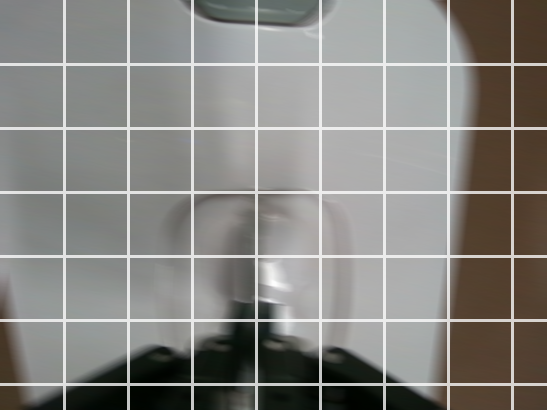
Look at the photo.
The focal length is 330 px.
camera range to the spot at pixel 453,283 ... 0.411 metres.
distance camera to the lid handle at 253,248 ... 0.141 metres.
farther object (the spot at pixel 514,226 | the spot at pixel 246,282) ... The spot at pixel 514,226.
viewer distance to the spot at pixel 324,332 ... 0.207 metres.
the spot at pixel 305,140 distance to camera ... 0.178 metres.
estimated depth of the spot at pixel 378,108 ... 0.185 metres.
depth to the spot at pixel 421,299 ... 0.225 metres.
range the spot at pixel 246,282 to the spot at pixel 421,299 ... 0.151 metres.
